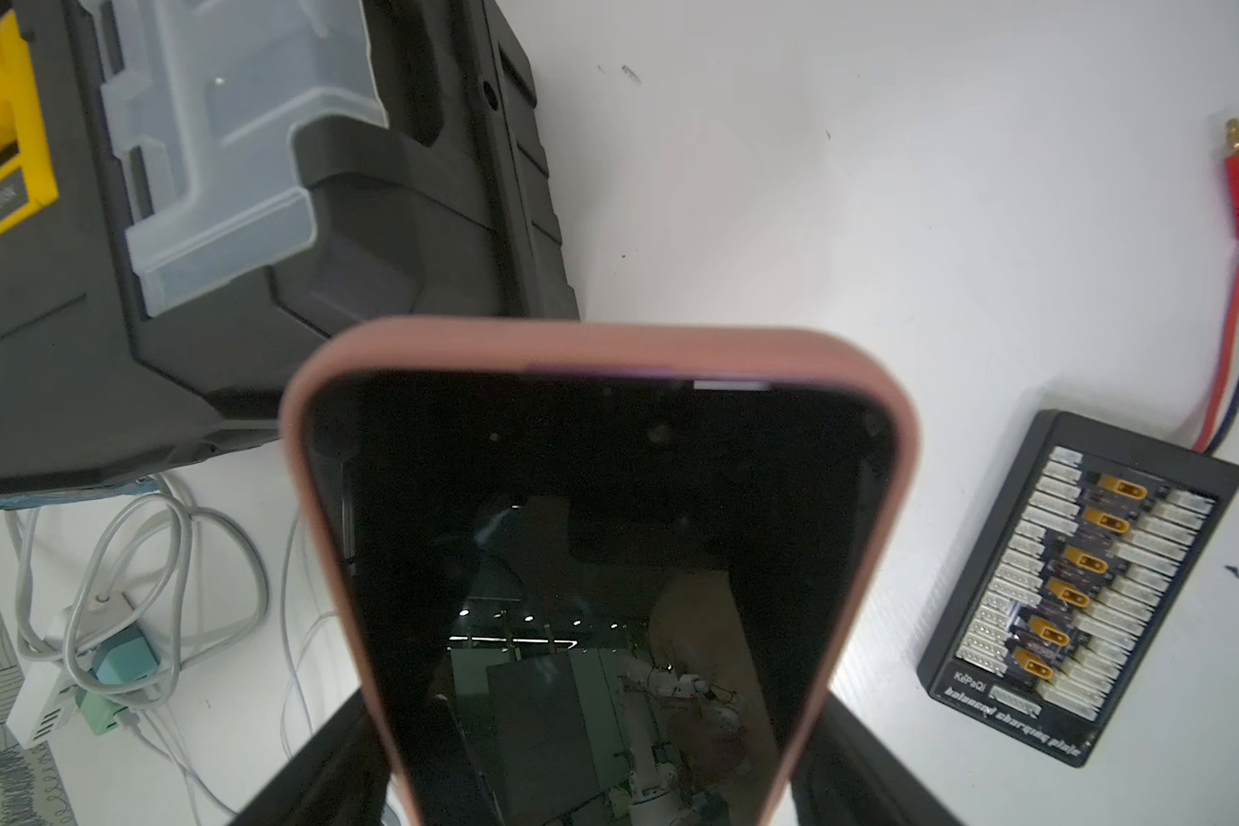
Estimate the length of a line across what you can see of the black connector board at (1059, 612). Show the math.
Physical size ≈ 14.0 cm
Edges: (1003, 731), (1144, 436)
Size in the image = √((1144 - 1003)² + (731 - 436)²) = 327 px
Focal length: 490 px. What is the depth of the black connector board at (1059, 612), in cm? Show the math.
Depth = focal length · physical size / size in the image = 490 · 14.0 / 327 = 21.0 cm
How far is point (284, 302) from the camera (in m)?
0.151
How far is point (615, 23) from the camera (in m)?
0.294
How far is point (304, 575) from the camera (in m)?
0.404
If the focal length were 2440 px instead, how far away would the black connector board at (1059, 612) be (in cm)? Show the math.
Depth = focal length · physical size / size in the image = 2440 · 14.0 / 327 = 104.5 cm
